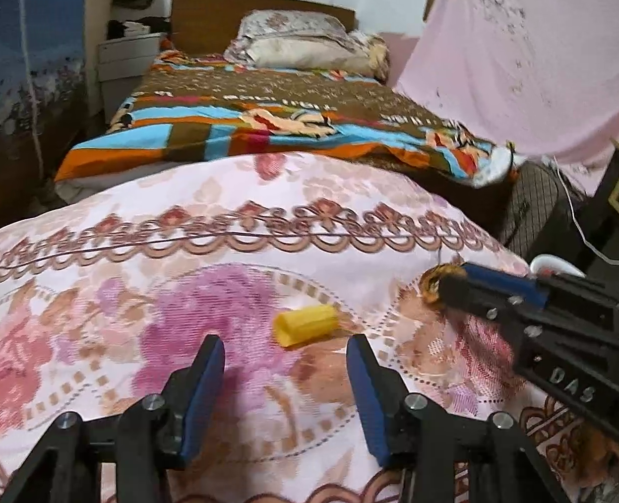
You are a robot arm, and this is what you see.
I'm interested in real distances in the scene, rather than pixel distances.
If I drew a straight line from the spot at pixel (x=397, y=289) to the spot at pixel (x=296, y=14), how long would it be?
It comes to 2174 mm.
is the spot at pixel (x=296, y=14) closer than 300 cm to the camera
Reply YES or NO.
YES
